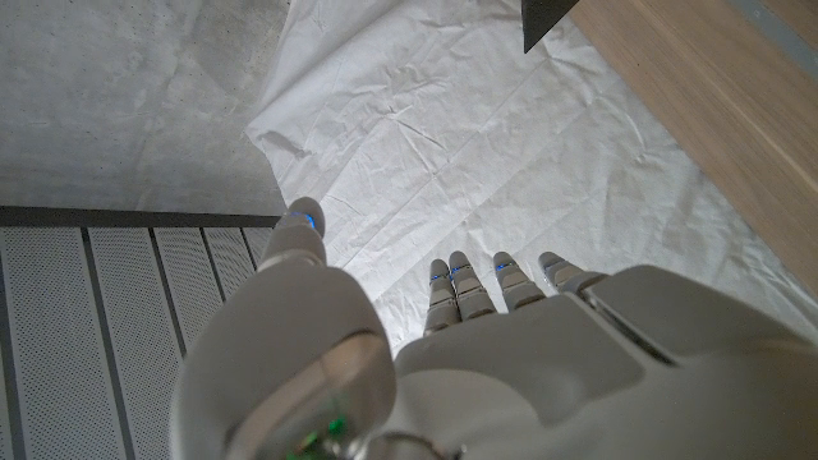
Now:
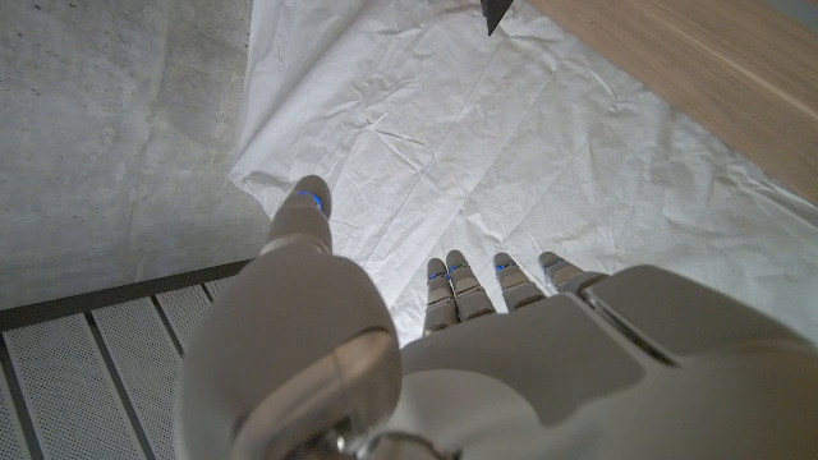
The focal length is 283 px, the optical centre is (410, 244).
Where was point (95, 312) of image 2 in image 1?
[91, 230]
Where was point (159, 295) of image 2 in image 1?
[156, 229]
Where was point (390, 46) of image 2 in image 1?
[429, 39]
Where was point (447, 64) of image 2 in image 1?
[483, 71]
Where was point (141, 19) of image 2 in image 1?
out of view
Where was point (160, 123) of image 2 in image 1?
[188, 60]
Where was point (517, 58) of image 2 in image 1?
[554, 82]
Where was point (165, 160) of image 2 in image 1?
[186, 98]
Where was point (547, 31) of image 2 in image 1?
[591, 62]
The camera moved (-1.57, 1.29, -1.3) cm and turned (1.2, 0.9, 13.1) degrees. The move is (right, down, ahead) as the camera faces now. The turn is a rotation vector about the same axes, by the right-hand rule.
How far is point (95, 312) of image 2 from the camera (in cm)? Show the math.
In image 1: (91, 230)
Lens distortion: small
Without the rotation = (91, 230) rotated by (-1.2, -0.9, -13.1) degrees = (86, 310)
Parallax in x = 86 − 95 = -9 px, too small to triangulate
Estimated depth ≈ 103.3 cm
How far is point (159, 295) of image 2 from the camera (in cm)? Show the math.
In image 1: (156, 229)
Lens distortion: small
Without the rotation = (156, 229) rotated by (-1.2, -0.9, -13.1) degrees = (152, 294)
Parallax in x = 152 − 159 = -7 px, too small to triangulate
Estimated depth ≈ 121.8 cm
